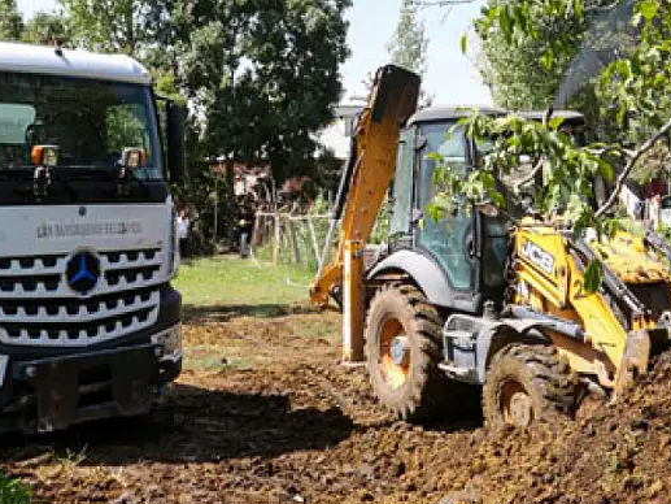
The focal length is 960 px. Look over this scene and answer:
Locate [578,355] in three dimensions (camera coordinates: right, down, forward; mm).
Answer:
(1598, 678, 6289)

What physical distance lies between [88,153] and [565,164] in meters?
3.74

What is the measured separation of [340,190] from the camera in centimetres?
942

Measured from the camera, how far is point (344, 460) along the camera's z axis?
6.87m

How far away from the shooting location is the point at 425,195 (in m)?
7.74

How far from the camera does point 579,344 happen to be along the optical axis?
6.28 m

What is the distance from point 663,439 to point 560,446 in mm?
806

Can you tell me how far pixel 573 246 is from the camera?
6.40 meters

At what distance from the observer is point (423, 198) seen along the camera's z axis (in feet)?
25.4

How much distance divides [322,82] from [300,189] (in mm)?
3338

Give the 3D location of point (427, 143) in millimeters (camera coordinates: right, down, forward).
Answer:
(739, -867, 7634)

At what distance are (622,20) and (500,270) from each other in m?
17.4

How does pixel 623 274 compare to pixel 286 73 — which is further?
pixel 286 73

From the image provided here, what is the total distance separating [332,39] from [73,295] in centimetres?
2374

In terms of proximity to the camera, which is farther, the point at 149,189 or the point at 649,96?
the point at 149,189

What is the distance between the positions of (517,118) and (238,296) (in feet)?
46.3

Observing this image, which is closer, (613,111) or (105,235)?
(613,111)

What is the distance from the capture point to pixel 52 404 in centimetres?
651

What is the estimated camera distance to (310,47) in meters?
29.2

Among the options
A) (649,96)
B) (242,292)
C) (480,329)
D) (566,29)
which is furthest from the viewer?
(242,292)

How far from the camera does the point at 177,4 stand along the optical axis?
28599mm

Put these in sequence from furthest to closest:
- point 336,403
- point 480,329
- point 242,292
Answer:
point 242,292
point 336,403
point 480,329

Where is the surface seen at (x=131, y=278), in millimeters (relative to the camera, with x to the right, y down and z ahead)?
(-1434, 183, 6956)
